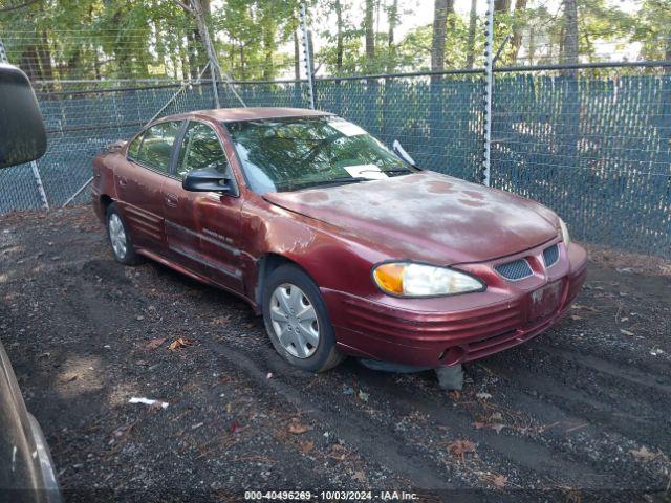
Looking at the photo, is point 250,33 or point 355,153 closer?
point 355,153

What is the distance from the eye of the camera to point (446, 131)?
273 inches

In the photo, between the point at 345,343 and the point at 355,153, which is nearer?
the point at 345,343

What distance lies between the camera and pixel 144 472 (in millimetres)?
2809

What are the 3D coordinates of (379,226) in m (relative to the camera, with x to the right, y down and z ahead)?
(0.26, -0.14, 3.29)

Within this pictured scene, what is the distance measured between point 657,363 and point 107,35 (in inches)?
551

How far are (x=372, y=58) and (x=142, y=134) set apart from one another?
10.8 m

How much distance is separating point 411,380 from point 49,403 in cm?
225

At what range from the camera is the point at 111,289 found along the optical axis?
542 cm

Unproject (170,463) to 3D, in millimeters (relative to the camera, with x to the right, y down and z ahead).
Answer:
(-842, 1083, 2859)

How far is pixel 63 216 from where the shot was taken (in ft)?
28.8

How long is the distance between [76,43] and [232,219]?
12312 millimetres

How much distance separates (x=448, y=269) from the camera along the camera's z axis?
9.94 feet

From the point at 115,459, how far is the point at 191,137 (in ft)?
9.11

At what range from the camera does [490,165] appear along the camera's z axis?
6.60 metres

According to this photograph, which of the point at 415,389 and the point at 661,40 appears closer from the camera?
the point at 415,389

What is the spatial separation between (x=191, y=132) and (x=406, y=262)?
2.63 m

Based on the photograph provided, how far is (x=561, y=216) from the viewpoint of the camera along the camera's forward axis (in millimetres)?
6242

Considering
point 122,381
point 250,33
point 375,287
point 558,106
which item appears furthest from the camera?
point 250,33

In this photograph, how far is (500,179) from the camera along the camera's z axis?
21.7 ft

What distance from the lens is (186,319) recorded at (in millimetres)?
4664

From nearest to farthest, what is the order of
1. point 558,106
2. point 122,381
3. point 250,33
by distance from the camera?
point 122,381
point 558,106
point 250,33

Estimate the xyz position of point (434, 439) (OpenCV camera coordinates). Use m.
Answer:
(0.53, 1.00, 2.98)
